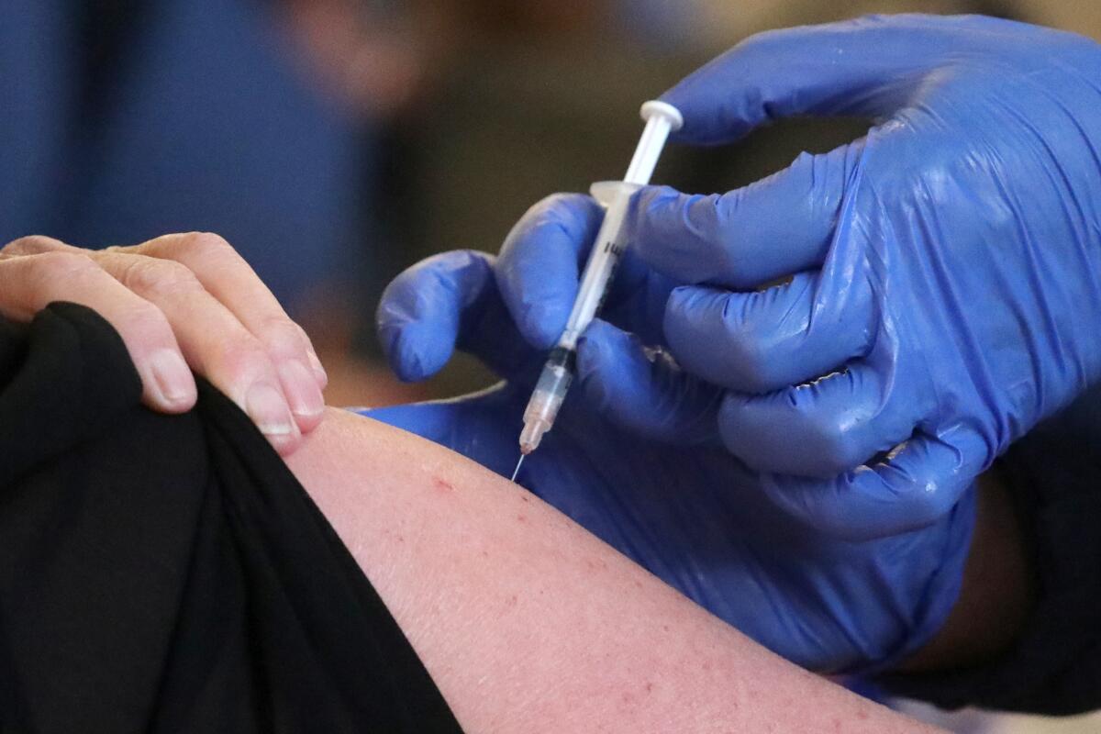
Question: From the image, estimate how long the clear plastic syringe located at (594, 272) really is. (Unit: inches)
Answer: approx. 4.6 inches

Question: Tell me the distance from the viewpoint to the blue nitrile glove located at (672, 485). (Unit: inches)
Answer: approx. 17.6 inches

